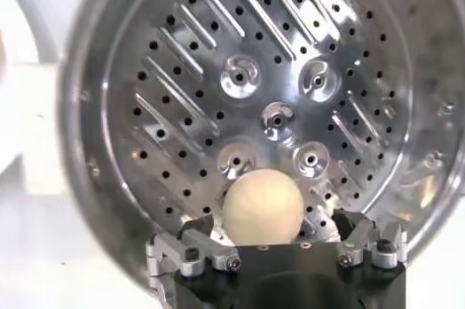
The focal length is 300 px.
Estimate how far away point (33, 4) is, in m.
0.31
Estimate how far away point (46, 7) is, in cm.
31.0
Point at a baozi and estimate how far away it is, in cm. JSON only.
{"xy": [260, 204], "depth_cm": 23.6}
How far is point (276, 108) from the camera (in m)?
0.26
